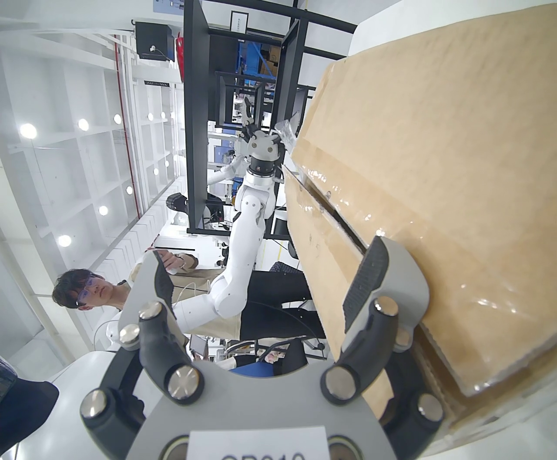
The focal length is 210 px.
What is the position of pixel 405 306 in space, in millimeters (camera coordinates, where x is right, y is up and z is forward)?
(48, -27, 76)

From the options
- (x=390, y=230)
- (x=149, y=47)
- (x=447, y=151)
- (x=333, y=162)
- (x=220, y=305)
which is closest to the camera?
(x=447, y=151)

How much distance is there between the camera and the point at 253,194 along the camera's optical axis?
54.1 cm

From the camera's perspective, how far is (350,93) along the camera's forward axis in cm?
17.9

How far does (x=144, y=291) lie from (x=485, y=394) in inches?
5.09

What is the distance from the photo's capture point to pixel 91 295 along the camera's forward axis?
2.833ft

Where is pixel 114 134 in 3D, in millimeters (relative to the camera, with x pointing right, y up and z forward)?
(-3397, 2097, 4225)

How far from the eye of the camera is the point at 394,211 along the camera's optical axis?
0.361 feet

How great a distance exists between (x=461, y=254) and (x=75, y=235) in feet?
16.722

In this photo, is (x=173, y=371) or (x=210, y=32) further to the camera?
(x=210, y=32)

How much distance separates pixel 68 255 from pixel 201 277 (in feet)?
13.651

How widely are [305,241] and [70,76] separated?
5.200 m

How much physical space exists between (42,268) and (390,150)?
13.329 ft

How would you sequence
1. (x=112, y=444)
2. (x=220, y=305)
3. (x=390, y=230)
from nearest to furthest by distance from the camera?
1. (x=112, y=444)
2. (x=390, y=230)
3. (x=220, y=305)

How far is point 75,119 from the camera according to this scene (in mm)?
3364

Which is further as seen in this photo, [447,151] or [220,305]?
[220,305]

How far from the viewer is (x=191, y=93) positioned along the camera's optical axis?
0.644 meters

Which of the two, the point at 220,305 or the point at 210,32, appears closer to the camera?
the point at 220,305

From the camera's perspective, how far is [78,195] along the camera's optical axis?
3.643 meters

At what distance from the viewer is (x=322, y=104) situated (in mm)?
236

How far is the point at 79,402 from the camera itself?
1.100 ft

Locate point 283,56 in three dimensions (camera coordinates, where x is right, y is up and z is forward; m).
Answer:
(0.036, 0.742, 0.832)

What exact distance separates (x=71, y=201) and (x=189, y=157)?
429.9cm
